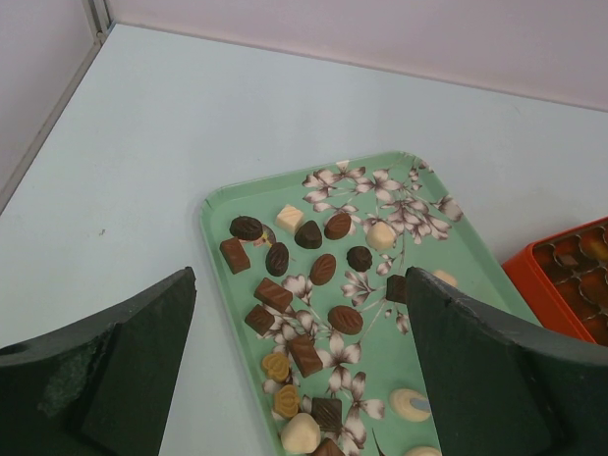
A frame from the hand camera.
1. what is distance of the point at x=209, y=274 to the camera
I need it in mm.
392 millimeters
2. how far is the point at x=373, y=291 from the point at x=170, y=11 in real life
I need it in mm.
537 millimeters
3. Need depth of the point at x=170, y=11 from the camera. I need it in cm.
60.4 centimeters
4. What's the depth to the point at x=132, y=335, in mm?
95 millimeters
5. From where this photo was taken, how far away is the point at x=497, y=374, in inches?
3.1 inches
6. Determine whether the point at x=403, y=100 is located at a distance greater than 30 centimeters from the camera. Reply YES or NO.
YES
